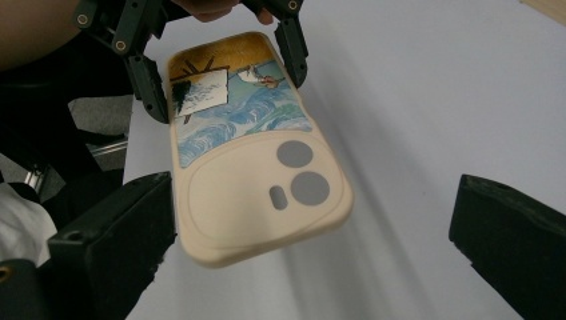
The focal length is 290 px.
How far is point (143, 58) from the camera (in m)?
0.16
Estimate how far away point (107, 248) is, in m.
0.06
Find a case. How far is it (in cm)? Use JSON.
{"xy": [258, 180], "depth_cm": 14.0}
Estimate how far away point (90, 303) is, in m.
0.06
